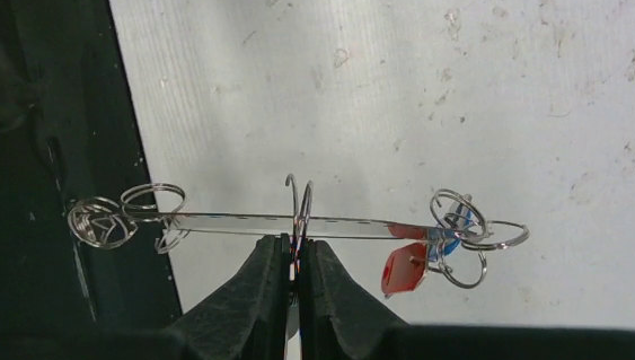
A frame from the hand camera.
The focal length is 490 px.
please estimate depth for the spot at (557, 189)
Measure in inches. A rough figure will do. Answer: 14 inches
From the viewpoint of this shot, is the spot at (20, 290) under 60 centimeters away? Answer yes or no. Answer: yes
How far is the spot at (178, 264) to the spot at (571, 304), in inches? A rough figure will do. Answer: 12 inches
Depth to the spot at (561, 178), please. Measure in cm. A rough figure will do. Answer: 36 centimeters
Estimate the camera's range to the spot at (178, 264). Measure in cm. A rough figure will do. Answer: 35 centimeters
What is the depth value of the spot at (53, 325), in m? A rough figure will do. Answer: 0.35 meters
